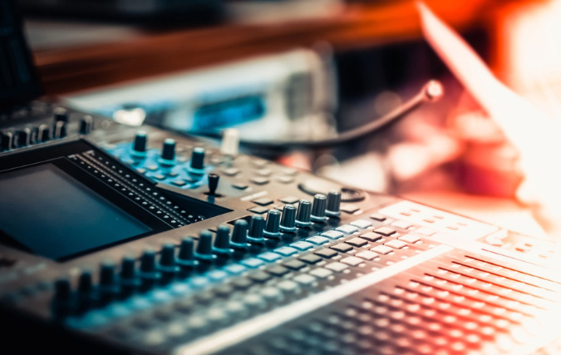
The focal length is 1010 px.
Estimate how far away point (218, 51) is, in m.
1.477
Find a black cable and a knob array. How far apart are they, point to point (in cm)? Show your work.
Black cable: at (365, 130), depth ≈ 116.5 cm
Knob array: at (186, 257), depth ≈ 75.6 cm
Offset across the image ≈ 20.2 cm
Depth offset = 116.5 - 75.6 = 40.9 cm
Straight-line distance = sqrt(offset across the image^2 + depth offset^2) = sqrt(20.2^2 + 40.9^2) = 45.6 cm
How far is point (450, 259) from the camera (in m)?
0.811
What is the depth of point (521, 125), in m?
1.138
